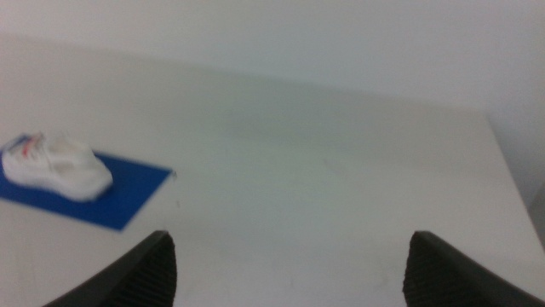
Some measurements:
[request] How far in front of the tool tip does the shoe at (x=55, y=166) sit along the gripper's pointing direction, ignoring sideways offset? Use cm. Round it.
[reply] 26 cm
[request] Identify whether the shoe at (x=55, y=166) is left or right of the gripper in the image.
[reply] left
